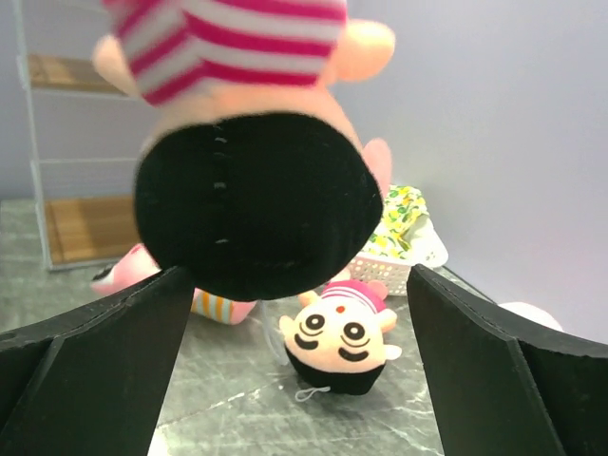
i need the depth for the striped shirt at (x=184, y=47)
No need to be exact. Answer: roughly 12 cm
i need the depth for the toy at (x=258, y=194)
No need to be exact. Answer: roughly 13 cm
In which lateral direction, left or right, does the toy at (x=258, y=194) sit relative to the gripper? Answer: left
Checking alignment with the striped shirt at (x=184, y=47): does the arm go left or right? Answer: left
